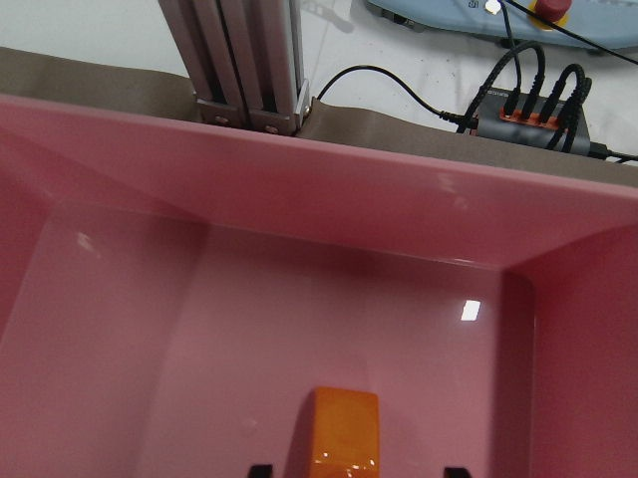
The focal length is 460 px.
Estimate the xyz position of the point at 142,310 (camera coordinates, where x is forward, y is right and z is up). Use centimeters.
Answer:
(26.9, -10.4, -4.2)

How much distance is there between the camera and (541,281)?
10.39 inches

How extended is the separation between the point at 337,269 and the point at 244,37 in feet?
0.45

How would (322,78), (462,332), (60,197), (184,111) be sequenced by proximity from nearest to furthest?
(462,332)
(60,197)
(184,111)
(322,78)

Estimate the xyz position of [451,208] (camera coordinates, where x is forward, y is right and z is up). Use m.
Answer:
(0.216, 0.061, 0.014)

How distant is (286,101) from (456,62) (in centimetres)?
25.6

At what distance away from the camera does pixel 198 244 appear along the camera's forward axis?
0.924 ft

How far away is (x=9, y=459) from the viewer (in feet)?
0.80

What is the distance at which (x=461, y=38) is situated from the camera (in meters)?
0.46

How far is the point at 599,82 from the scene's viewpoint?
1.459 ft

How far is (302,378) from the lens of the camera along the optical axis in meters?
0.26

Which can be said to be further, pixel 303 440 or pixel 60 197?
pixel 60 197

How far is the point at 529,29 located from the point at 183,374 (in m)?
0.42

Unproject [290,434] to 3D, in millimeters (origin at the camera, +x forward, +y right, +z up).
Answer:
(248, -16, -106)

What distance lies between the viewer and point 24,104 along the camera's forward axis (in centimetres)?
19.9

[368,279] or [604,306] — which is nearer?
[604,306]

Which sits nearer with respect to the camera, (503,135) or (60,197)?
(60,197)

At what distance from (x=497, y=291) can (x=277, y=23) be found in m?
0.19

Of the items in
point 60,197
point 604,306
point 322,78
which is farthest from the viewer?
point 322,78

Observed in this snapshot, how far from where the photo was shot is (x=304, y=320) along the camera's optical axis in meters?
0.27

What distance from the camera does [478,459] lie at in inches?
9.57

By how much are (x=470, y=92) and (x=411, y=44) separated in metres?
0.08

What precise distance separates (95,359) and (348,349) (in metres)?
0.14
